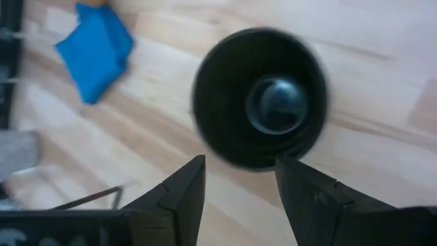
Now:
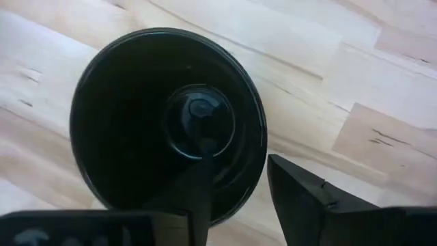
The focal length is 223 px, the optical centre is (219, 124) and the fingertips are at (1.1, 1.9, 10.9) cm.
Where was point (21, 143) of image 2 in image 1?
[146, 127]
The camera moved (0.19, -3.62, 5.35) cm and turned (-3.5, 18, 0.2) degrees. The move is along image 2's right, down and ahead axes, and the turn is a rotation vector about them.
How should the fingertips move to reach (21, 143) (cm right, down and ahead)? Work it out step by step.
Same point in image 1: (146, 127)
Lens distortion: small, but there's too little parallax to triangulate reliably
Estimated depth: about 24.1 cm
Right of the camera: about -21.7 cm
Down from the camera: about 2.1 cm
Offset = (right, down, depth) - fingertips = (-21.7, 2.1, 24.1) - (1.1, 1.9, 10.9) = (-22.8, 0.2, 13.2) cm
Would the fingertips close on that exact spot? no
